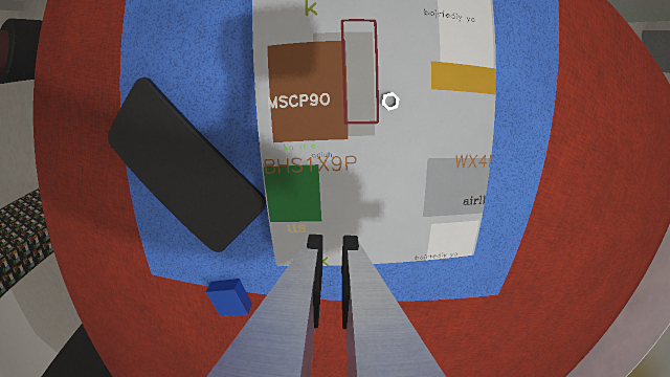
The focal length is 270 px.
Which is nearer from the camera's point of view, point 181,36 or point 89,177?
point 181,36

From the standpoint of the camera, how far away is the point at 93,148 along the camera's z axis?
0.190 metres

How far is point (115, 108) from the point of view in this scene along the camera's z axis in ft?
0.586

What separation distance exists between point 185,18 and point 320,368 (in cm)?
38.9

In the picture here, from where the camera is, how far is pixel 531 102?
17.8 cm

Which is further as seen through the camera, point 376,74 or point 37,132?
point 37,132

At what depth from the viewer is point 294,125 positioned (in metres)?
0.161

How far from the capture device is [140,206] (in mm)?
210

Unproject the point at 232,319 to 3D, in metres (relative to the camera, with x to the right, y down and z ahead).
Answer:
(-0.111, 0.143, 0.257)

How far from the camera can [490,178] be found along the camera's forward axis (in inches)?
7.92

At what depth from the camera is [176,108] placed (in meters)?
0.179

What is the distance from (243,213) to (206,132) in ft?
0.226

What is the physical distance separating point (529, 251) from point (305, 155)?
24.7 cm

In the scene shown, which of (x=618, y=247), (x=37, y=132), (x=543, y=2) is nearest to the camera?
(x=543, y=2)

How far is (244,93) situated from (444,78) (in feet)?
0.447

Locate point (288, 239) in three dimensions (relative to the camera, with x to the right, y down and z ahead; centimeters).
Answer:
(-3.3, 3.6, 18.8)

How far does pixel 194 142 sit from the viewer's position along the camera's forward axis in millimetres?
183

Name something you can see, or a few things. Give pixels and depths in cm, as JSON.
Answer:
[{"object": "nut", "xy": [396, 101], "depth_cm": 15.1}, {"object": "book", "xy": [363, 146], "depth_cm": 16.5}, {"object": "block", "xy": [229, 297], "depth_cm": 22.2}, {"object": "phone", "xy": [183, 168], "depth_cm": 18.9}]
